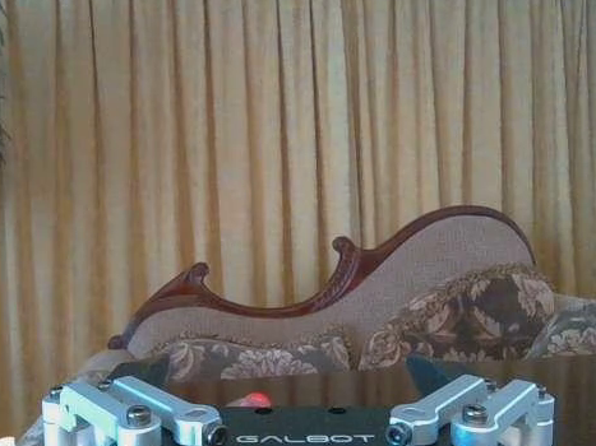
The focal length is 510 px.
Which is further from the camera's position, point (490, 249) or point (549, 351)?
point (490, 249)

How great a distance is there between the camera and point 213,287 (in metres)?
2.35

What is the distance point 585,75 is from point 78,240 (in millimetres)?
2741

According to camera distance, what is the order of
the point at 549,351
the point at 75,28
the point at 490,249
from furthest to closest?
the point at 75,28 → the point at 490,249 → the point at 549,351

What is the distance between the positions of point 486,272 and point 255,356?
33.51 inches

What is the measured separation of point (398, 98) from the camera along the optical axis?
260.4 cm

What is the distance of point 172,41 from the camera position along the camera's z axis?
2.35m

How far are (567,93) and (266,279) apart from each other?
185.2 cm

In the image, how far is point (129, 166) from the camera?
230.7cm

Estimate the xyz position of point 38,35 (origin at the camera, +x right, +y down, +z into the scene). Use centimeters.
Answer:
(-117.3, -85.4, 223.1)

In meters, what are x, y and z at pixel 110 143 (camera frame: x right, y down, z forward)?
(-0.869, -0.369, 2.291)

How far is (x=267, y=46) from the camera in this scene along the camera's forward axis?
2.44m

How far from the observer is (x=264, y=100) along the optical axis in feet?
7.97

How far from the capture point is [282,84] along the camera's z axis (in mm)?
2445

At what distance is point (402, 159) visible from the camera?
102.77 inches

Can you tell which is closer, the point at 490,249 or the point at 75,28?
the point at 490,249

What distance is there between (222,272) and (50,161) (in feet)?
3.09

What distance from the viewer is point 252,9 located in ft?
7.97

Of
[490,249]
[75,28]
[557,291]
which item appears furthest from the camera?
[557,291]

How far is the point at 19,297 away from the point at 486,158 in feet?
7.80

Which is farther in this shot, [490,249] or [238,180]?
[238,180]

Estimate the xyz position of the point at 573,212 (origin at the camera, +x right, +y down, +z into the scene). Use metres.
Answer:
(1.447, -0.054, 2.740)

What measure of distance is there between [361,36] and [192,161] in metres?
1.04
